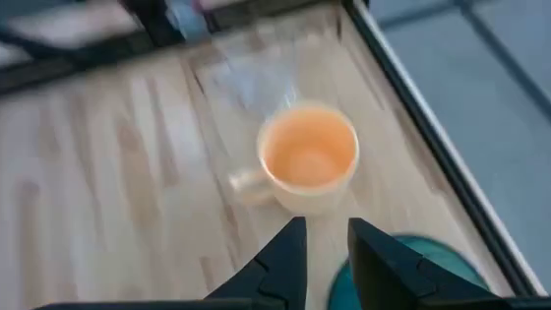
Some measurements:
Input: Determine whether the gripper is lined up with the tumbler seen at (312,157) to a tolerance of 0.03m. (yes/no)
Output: no
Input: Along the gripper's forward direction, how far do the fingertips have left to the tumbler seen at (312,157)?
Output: 10.4in
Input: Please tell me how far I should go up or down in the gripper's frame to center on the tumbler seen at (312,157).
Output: down: 2.2in
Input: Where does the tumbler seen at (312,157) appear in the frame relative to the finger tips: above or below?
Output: above
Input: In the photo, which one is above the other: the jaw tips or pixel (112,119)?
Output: pixel (112,119)
